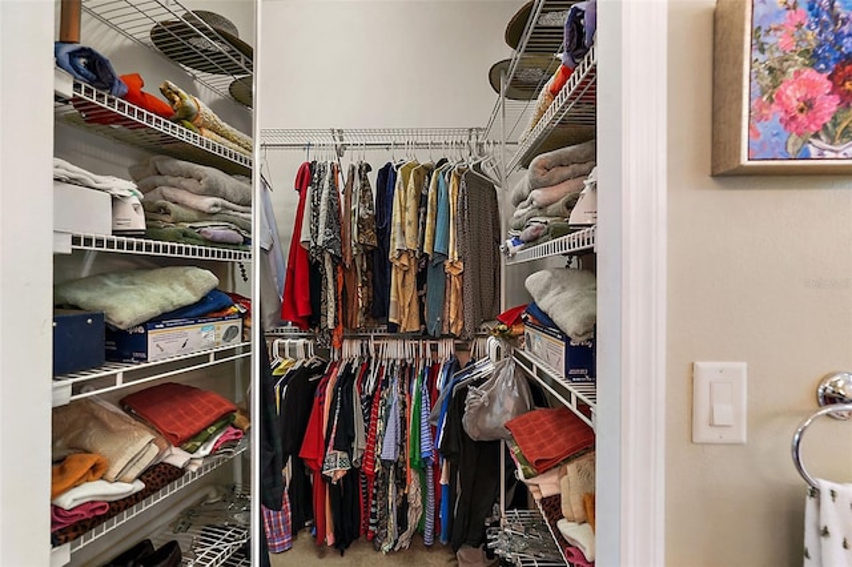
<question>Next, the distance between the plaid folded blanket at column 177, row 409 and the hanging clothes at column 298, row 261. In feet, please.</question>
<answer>~2.5 ft</answer>
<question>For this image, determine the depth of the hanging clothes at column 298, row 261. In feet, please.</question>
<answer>~6.4 ft</answer>
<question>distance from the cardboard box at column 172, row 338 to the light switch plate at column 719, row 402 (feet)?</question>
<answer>~4.0 ft</answer>
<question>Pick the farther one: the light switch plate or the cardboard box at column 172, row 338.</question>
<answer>the cardboard box</answer>
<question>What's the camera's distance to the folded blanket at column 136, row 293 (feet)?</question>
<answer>~3.9 ft</answer>
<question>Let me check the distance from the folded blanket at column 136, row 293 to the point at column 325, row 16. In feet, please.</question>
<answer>~5.5 ft</answer>
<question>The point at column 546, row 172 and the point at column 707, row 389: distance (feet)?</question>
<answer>~2.5 ft</answer>
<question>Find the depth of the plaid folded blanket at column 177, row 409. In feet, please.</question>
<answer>~4.4 ft</answer>
